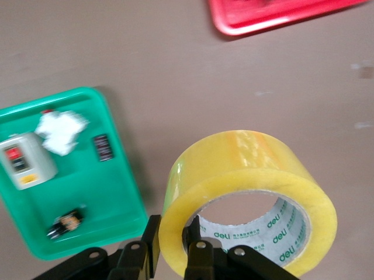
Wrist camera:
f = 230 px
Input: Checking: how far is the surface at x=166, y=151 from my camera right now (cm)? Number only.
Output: 48.4
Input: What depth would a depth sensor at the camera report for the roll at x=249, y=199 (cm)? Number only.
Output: 52.4
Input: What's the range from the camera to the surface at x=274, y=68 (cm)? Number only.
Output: 45.6
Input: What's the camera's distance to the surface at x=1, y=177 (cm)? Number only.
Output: 45.1
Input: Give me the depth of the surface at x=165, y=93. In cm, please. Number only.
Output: 45.5
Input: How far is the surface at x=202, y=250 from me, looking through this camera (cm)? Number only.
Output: 11.2
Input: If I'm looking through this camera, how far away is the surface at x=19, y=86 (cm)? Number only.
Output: 43.4
